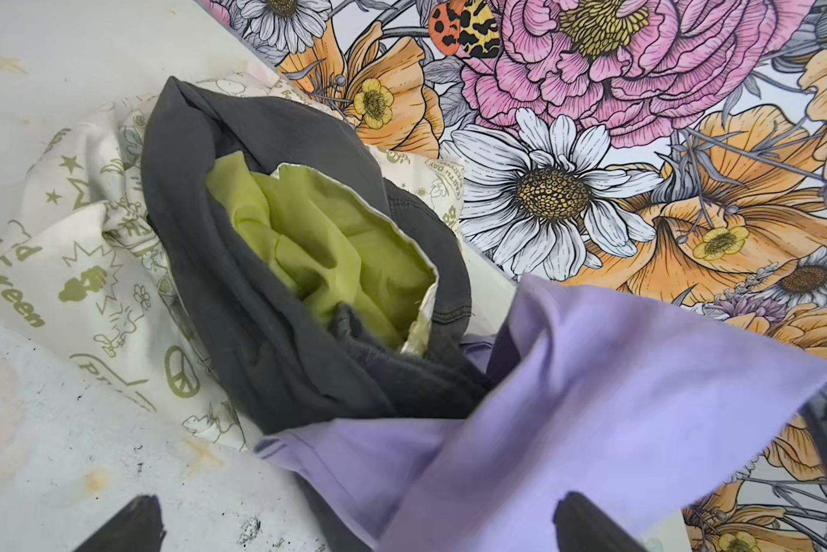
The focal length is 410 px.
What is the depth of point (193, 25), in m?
0.475
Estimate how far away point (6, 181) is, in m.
0.282
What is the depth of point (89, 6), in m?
0.393
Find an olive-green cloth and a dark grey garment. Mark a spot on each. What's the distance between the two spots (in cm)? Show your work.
Olive-green cloth: at (336, 252), depth ≈ 24.7 cm
Dark grey garment: at (297, 378), depth ≈ 23.2 cm
Gap in the image plane ≈ 7.2 cm
Depth gap = 24.7 - 23.2 = 1.5 cm
Distance = √(gap in the image plane² + depth gap²) = √(7.2² + 1.5²) = 7.4 cm
